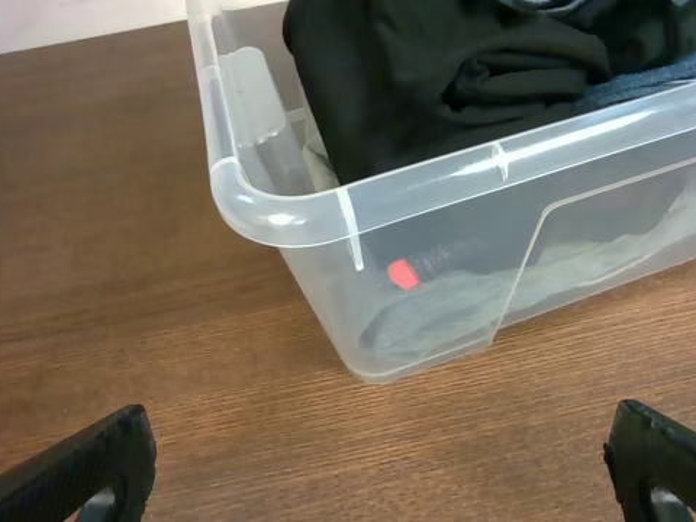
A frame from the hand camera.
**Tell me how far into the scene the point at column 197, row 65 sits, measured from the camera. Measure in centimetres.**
18.4

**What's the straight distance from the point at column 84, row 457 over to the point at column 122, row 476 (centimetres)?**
1.2

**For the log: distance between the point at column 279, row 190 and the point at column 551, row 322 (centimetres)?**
15.3

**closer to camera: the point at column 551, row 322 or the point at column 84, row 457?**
point at column 84, row 457

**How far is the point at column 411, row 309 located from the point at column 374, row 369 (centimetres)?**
5.1

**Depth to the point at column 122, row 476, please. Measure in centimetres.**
8.7

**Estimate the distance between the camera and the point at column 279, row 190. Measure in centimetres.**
21.3

